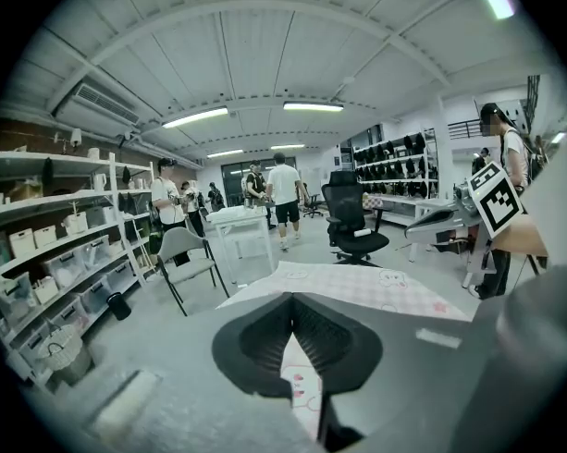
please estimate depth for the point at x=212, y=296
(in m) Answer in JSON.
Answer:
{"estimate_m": 1.44}
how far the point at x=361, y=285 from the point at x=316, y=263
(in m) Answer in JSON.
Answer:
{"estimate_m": 1.61}
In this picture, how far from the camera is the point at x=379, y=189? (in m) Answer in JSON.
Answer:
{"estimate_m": 2.83}
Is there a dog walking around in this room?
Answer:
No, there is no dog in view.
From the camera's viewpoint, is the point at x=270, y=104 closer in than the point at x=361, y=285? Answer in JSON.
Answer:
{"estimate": false}
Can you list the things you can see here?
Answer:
I can see a black gripper, a pink and white patterned tablecloth, a black office chair, a grey chair, a white table, shelves with bins, a basket, a black and white square marker, ceiling lights and several people.
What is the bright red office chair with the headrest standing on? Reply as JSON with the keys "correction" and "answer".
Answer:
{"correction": "The office chair is black, not bright red.", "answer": "It is standing on the floor."}
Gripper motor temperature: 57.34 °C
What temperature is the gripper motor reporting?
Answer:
The gripper motor is reporting 57.34 °C.
